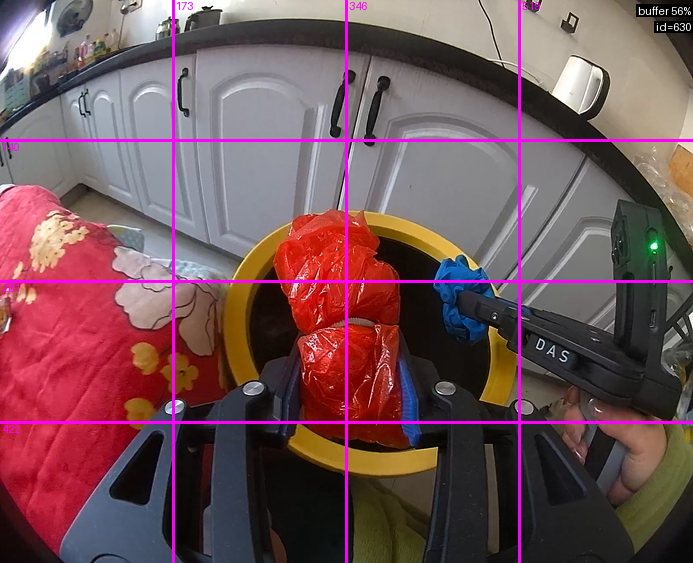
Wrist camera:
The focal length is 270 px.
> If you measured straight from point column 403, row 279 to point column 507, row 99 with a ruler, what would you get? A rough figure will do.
Estimated: 13 inches.
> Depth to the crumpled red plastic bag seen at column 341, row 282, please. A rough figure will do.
4 inches or so.
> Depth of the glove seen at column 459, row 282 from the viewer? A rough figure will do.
About 7 inches from the camera.
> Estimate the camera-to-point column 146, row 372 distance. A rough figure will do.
Roughly 4 inches from the viewpoint.
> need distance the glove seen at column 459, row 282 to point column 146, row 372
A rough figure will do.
8 inches or so.
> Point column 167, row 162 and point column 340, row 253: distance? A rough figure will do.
Straight line: 31 inches.
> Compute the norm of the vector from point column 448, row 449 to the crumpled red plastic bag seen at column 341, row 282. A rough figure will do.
That's roughly 3 inches.
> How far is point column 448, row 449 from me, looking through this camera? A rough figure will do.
It's 2 inches away.
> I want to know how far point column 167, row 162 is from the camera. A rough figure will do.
Roughly 24 inches.
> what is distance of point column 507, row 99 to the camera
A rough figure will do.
About 11 inches.
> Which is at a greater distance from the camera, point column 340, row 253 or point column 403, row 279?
Point column 403, row 279, it's more distant.
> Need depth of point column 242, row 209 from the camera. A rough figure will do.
Estimated at 25 inches.
